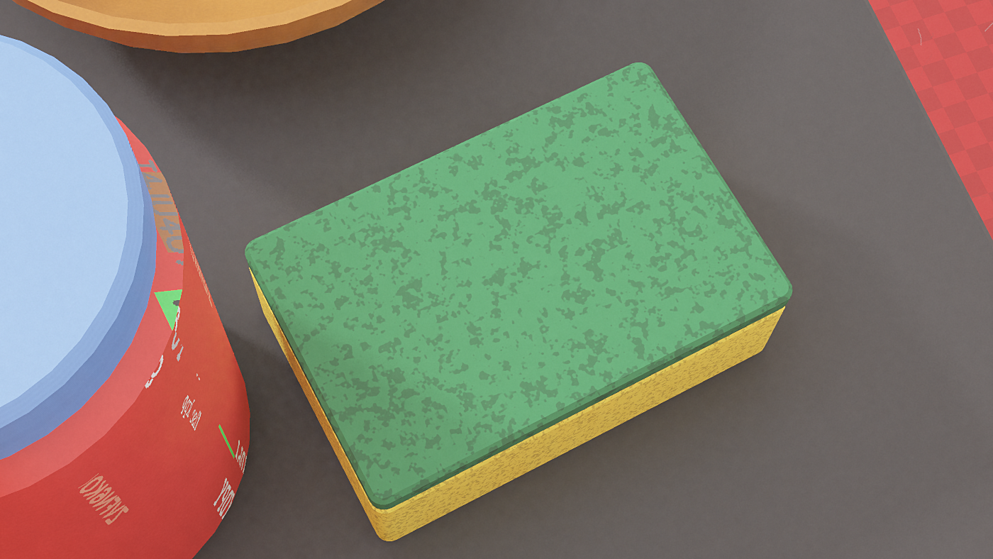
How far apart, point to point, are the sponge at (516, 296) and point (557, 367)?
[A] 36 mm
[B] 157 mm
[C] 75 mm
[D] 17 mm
[D] 17 mm
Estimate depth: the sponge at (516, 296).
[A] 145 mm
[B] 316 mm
[B] 316 mm
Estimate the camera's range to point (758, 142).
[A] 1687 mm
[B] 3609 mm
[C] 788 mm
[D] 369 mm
[D] 369 mm
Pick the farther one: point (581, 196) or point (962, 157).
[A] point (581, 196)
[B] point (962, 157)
[B] point (962, 157)
